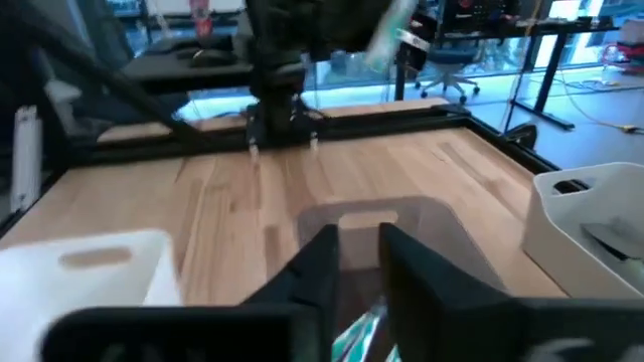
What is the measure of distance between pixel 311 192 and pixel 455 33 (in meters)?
2.112

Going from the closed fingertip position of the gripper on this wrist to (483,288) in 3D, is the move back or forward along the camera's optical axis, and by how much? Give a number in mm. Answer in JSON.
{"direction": "back", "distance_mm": 46}

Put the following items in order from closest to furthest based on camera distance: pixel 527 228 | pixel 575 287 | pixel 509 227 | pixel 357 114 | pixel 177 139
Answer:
pixel 575 287, pixel 527 228, pixel 509 227, pixel 177 139, pixel 357 114

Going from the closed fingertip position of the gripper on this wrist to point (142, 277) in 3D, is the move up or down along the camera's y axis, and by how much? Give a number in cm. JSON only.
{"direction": "down", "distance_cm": 6.5}

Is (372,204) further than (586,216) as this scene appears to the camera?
No

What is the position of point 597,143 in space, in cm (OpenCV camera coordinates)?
(211.5, -30.4, 254.2)

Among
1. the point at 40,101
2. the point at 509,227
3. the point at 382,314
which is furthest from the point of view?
the point at 40,101

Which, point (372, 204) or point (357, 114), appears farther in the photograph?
point (357, 114)

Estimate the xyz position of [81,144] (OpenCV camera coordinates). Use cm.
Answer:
(-41.7, -6.3, 54.5)

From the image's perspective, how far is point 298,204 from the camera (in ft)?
1.448

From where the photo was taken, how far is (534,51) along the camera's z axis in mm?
3363

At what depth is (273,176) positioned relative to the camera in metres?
0.505

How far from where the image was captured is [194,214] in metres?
0.426

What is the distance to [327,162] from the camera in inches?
21.23

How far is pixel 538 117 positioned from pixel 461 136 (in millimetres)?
3004

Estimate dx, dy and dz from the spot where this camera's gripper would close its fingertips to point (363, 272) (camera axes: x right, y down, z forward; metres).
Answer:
(0.026, 0.075, 0.229)

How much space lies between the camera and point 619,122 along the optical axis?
286.2cm

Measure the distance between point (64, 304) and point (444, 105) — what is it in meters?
0.710

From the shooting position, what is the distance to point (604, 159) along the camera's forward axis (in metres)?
2.324

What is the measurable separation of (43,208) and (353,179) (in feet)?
1.425

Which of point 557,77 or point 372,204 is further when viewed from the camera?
point 557,77

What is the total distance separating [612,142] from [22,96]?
11.154 ft

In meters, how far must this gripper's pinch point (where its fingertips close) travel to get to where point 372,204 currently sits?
0.206

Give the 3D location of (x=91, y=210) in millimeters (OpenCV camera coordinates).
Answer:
(-321, 39, 437)

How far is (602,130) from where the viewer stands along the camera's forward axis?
9.020 feet

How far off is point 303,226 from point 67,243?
7.68 inches

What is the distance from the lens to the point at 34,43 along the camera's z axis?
0.442 meters
